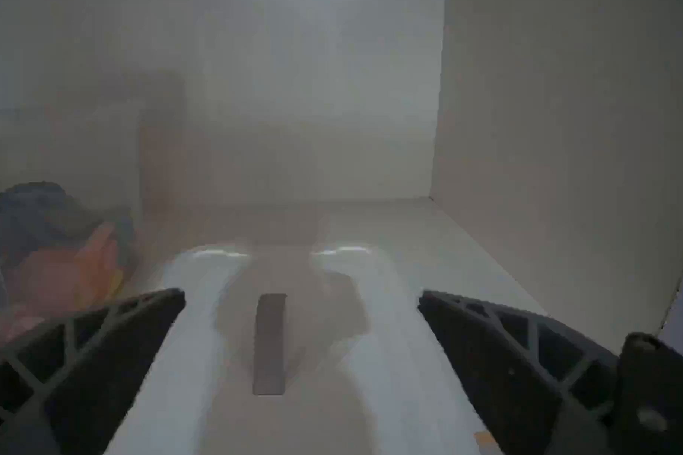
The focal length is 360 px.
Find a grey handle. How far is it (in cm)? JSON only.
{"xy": [271, 345], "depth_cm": 30.2}
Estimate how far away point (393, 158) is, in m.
0.721
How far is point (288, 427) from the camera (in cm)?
25.6
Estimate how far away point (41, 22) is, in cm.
59.5
